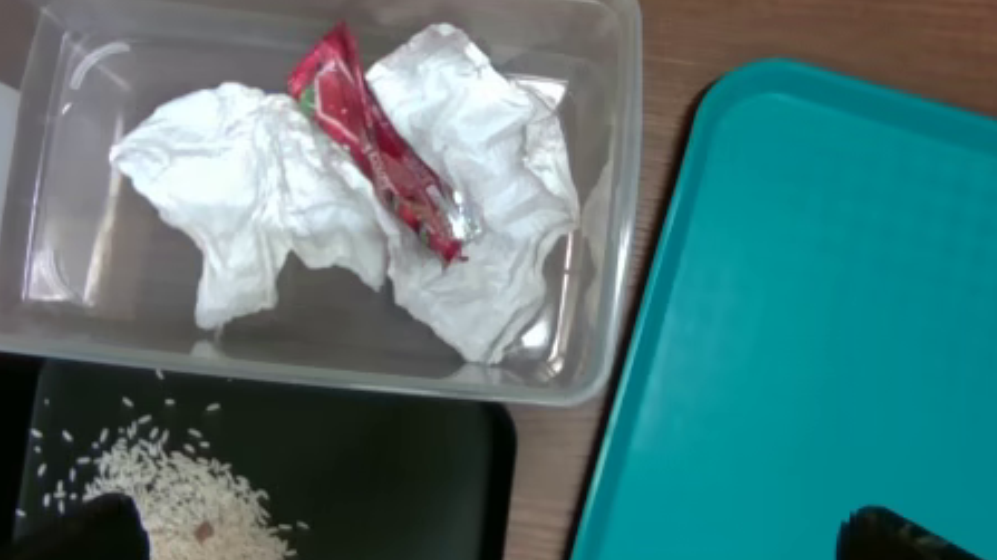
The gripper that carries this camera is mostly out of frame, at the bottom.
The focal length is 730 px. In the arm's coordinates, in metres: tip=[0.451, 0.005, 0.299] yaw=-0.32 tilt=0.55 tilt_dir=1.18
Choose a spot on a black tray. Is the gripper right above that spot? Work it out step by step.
Black tray: at (382, 467)
Where the gripper would land: (469, 405)
Error right in the picture ≈ -0.046 m
Error up in the picture ≈ -0.040 m
Picture right, in the arm's axes = (cos(yaw), sin(yaw)) = (cos(-0.32), sin(-0.32)) = (0.949, -0.315)
Picture up, in the arm's axes = (-sin(yaw), cos(yaw)) = (0.315, 0.949)
Move = error right * picture right + error up * picture up = -0.046 * (0.949, -0.315) + (-0.040) * (0.315, 0.949) = (-0.056, -0.023) m
Target = tip + move = (0.451, 0.005) + (-0.056, -0.023) = (0.395, -0.018) m
Length of the move = sqrt((-0.056)^2 + (-0.023)^2) = 0.061 m
Lined up (within 0.02 m)? 0.061 >= 0.02, so no
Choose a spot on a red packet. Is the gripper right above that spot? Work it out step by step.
Red packet: at (331, 94)
Where the gripper would land: (469, 405)
Error right in the picture ≈ -0.071 m
Error up in the picture ≈ 0.150 m
Picture right, in the arm's axes = (cos(yaw), sin(yaw)) = (cos(-0.32), sin(-0.32)) = (0.949, -0.315)
Picture up, in the arm's axes = (-sin(yaw), cos(yaw)) = (0.315, 0.949)
Move = error right * picture right + error up * picture up = -0.071 * (0.949, -0.315) + 0.150 * (0.315, 0.949) = (-0.020, 0.165) m
Target = tip + move = (0.451, 0.005) + (-0.020, 0.165) = (0.431, 0.170) m
Length of the move = sqrt((-0.020)^2 + 0.165^2) = 0.166 m
Lined up (within 0.02 m)? 0.166 >= 0.02, so no
